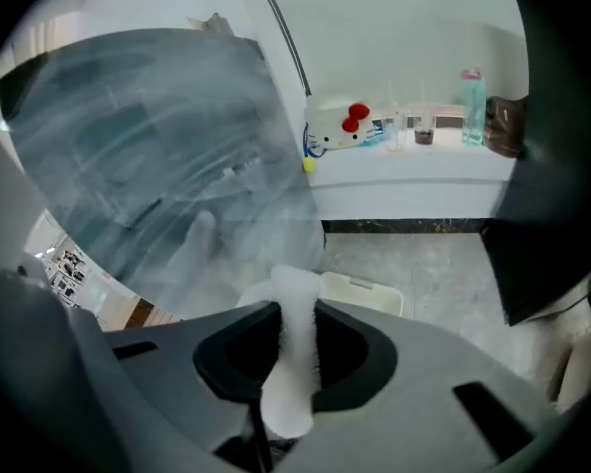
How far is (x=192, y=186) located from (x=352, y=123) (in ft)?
1.608

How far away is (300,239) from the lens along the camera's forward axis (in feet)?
1.624

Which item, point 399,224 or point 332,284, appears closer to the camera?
point 332,284

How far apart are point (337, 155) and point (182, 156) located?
514mm

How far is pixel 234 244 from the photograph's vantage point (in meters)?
0.255

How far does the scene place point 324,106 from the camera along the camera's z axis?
0.398 meters

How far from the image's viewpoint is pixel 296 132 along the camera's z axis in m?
0.437

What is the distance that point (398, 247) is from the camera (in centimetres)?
60.8

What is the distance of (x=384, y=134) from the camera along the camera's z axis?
44.8cm

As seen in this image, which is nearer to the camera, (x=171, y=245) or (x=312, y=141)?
(x=171, y=245)

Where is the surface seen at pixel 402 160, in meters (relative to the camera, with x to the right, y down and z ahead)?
(0.358, -0.248, 0.403)

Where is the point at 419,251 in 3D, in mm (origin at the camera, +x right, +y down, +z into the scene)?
(543, 74, 555)

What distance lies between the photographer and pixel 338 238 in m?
0.764

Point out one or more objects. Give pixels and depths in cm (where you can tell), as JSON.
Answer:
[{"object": "bottle", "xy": [471, 98]}, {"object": "shelf", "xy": [414, 168], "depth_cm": 40.4}, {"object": "white toy", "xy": [342, 125], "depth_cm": 40.7}]

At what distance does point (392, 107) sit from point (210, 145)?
0.663m

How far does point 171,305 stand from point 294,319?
17.6 cm

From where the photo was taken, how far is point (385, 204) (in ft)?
1.824

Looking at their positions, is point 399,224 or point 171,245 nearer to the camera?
point 171,245
